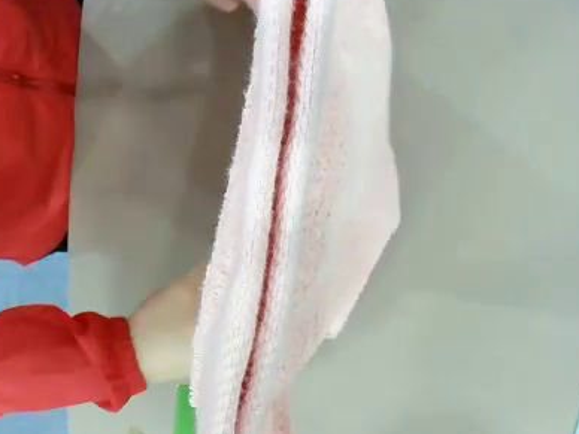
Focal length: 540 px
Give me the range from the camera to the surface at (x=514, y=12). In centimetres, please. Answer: About 49 centimetres.
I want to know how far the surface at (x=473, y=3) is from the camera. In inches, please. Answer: About 20 inches.
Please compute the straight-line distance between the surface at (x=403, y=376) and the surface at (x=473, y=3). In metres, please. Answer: About 0.39 metres.
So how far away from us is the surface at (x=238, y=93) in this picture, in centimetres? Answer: About 56 centimetres.
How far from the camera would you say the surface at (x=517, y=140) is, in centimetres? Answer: About 50 centimetres.
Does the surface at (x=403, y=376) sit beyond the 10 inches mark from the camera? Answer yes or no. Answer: Yes.
